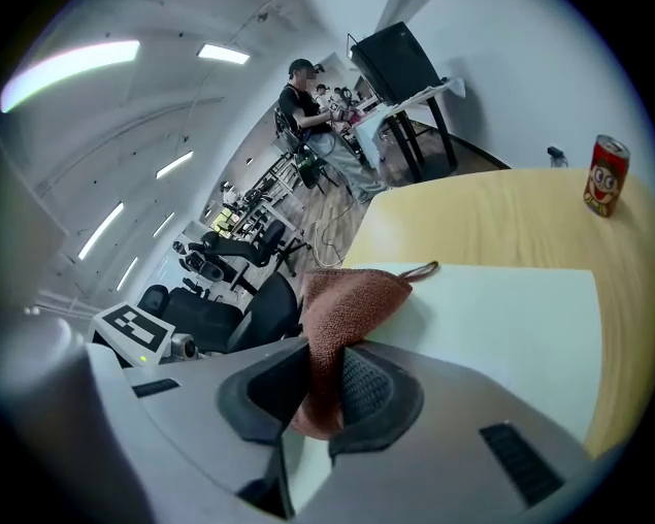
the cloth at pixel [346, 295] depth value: 10.0 centimetres.
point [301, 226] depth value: 255.2 centimetres.
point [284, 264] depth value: 215.5 centimetres.
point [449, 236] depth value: 18.4 centimetres.
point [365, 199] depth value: 169.0 centimetres.
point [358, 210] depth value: 172.2 centimetres.
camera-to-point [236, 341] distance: 60.1 centimetres.
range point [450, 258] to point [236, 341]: 79.9 centimetres.
